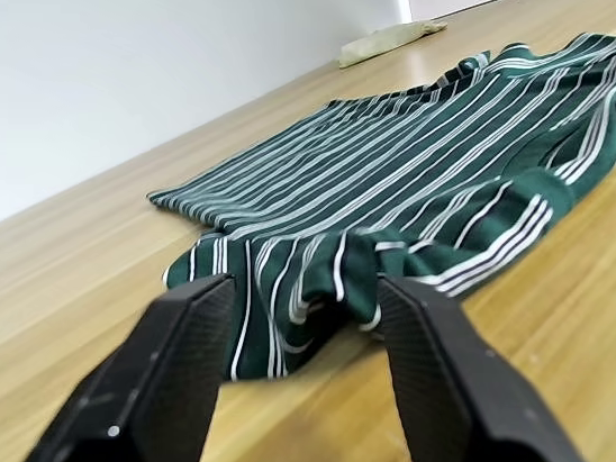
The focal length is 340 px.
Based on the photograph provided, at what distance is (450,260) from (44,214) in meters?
0.630

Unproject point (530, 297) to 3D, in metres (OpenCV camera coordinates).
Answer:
(0.087, 0.026, 0.135)

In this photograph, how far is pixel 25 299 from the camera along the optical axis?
0.934ft

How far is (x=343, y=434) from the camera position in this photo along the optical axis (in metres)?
0.113

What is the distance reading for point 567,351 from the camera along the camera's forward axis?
11.6 cm

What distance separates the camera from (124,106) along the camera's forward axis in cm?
62.0

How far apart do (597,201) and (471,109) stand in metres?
0.167

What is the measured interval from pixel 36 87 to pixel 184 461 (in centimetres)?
68.5

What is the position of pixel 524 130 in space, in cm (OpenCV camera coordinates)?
(14.8, -6.8, 23.9)

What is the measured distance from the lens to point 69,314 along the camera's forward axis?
0.787 feet

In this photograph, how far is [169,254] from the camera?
270mm

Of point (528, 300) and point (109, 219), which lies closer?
point (528, 300)

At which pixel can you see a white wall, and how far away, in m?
(103, 62), 0.589 m

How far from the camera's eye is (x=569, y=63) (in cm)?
29.0

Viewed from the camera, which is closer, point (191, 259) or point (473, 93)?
point (191, 259)

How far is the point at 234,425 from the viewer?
12.8cm

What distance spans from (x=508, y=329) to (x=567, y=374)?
0.85 inches

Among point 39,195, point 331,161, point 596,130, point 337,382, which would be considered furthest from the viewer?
point 39,195
